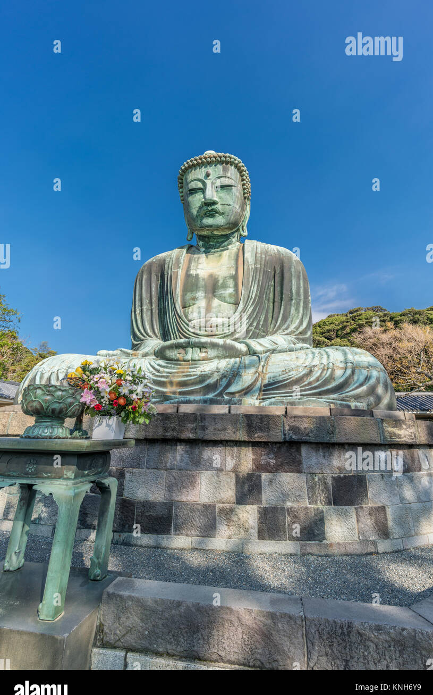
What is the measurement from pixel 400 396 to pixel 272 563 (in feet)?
65.9

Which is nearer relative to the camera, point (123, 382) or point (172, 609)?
point (172, 609)

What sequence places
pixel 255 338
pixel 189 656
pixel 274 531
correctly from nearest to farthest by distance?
1. pixel 189 656
2. pixel 274 531
3. pixel 255 338

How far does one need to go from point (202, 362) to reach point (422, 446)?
3.10 metres

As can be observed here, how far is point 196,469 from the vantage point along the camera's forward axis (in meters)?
3.81

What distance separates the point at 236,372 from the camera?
4.99 m

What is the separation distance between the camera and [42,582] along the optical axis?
7.77ft

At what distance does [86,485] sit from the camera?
228cm

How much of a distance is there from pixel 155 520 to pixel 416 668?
2.53 metres

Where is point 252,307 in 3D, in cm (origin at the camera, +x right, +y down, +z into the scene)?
(66, -74, 658)

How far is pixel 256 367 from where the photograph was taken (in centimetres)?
500

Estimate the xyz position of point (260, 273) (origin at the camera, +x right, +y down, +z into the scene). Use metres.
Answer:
(0.84, -1.43, 6.81)

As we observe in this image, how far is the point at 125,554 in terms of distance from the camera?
3.37m

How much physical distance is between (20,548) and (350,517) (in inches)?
117

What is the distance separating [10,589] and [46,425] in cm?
103

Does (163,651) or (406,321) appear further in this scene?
(406,321)

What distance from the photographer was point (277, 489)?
368 cm

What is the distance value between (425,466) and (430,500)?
38 cm

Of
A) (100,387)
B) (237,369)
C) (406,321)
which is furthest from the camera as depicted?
(406,321)

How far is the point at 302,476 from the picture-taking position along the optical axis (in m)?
3.71

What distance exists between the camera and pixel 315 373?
4863 millimetres

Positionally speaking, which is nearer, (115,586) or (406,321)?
(115,586)

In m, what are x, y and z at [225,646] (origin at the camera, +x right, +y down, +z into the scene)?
(0.05, 1.57, 1.86)
